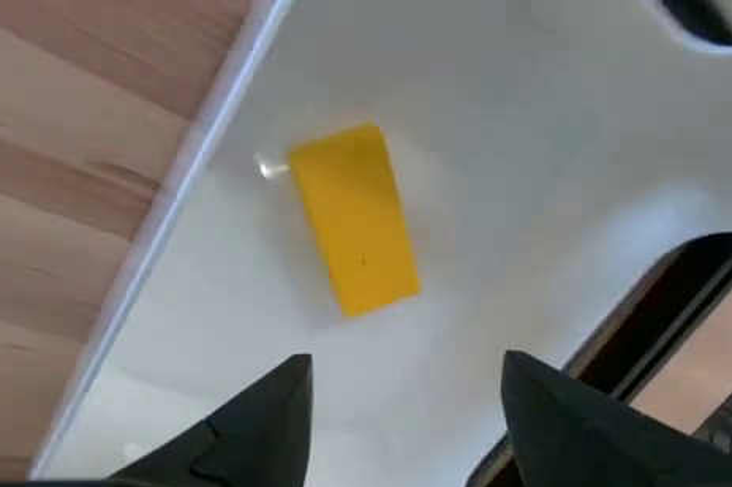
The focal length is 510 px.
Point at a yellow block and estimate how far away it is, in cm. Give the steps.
Location: (351, 242)
Edges: (315, 235), (400, 205)
Span in pixels = √((400 − 315)² + (235 − 205)²) = 90 px
Real span ≈ 3.0 cm
Depth = focal length × real span / span in pixels = 510 × 3.0 / 90 = 17.0 cm
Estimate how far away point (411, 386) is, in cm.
23.8
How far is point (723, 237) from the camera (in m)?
0.23
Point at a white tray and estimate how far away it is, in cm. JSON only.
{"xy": [544, 190], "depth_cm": 20.5}
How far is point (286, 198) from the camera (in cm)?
17.6
